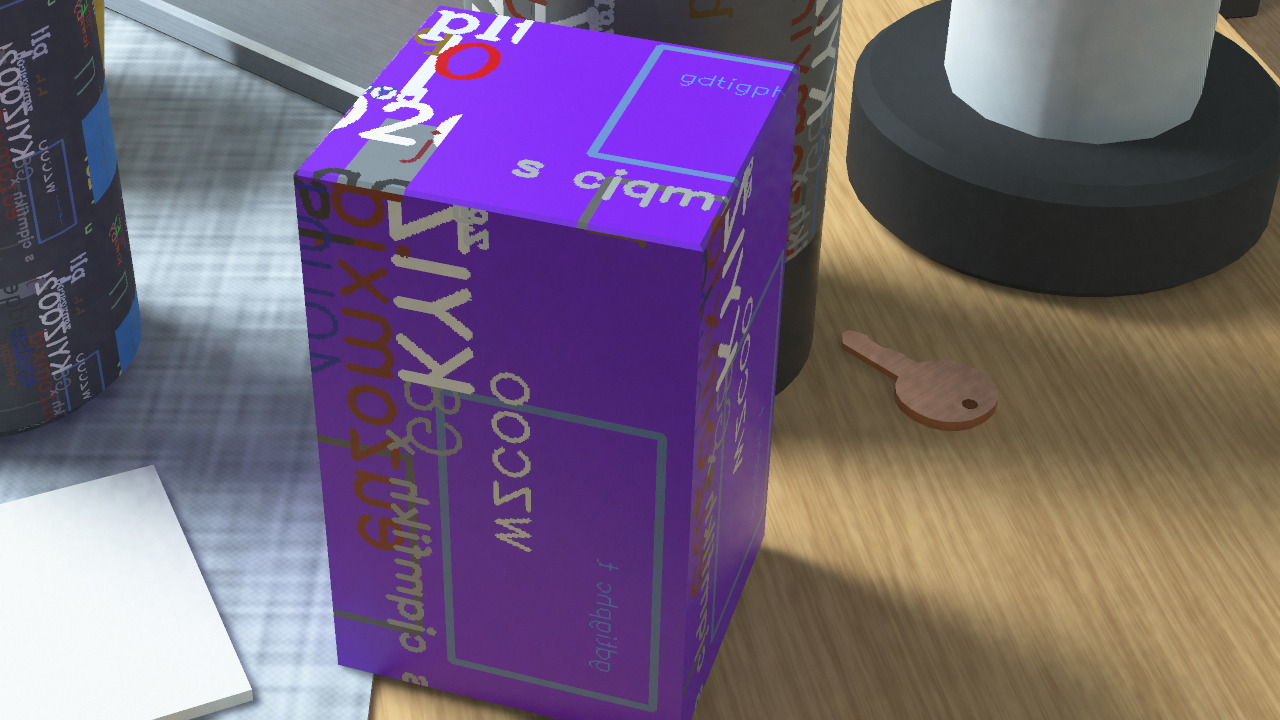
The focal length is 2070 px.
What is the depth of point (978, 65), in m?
0.557
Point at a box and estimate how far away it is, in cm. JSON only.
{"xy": [547, 359], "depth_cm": 36.9}
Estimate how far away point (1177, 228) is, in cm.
54.1
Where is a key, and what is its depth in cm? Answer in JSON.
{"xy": [930, 386], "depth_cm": 51.6}
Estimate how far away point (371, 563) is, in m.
0.413
